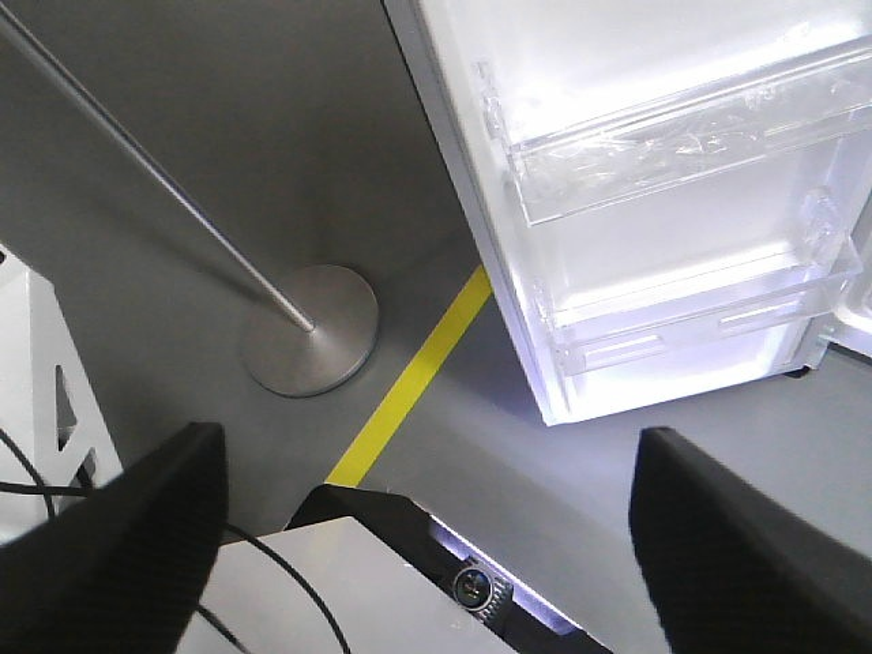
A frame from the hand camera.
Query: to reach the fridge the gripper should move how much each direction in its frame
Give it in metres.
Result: 0.137 m to the right, 0.005 m up, 0.317 m forward
